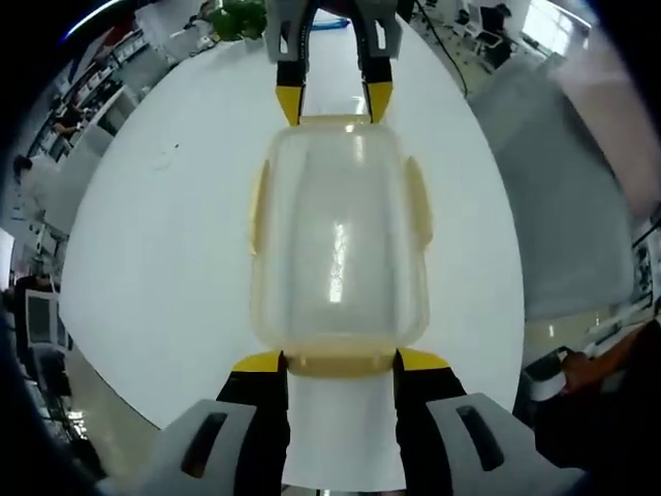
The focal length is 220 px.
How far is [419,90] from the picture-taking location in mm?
331

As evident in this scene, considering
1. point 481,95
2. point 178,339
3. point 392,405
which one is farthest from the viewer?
point 481,95

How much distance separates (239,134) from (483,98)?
49.3cm

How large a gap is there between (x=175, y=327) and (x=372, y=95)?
33.7 cm

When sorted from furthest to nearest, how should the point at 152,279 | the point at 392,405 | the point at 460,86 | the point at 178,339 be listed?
the point at 460,86 → the point at 152,279 → the point at 178,339 → the point at 392,405

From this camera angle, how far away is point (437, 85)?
34.1cm

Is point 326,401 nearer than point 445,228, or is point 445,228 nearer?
point 326,401

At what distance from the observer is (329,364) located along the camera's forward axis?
0.110m

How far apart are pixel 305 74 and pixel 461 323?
28.2cm

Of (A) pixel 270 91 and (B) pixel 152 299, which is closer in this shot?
(B) pixel 152 299

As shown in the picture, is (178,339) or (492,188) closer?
(178,339)

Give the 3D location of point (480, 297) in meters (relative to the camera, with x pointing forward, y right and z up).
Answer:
(0.211, 0.167, -0.057)

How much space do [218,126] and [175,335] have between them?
0.363 m

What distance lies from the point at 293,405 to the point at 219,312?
13.4 centimetres

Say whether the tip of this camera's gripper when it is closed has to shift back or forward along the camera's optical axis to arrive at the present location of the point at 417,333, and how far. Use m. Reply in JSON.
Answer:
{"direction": "forward", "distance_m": 0.070}

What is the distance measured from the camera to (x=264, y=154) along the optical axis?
28.8 cm

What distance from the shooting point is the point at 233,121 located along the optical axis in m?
0.324

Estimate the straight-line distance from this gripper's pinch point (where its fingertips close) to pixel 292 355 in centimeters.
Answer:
3.0

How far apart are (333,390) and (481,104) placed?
565 mm

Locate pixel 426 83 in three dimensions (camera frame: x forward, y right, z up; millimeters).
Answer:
(343, 190, 354)

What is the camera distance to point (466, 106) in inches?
12.47

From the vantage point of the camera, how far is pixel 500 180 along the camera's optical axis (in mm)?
260

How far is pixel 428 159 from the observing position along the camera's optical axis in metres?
0.272

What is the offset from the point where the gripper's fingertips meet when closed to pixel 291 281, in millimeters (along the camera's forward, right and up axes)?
(64, -37, 21)

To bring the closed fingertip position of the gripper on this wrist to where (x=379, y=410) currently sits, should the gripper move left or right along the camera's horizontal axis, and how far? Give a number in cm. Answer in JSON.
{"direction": "right", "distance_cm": 4.7}

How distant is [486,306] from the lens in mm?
207

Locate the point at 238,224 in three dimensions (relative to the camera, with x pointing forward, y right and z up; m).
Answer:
(0.254, -0.124, 0.029)
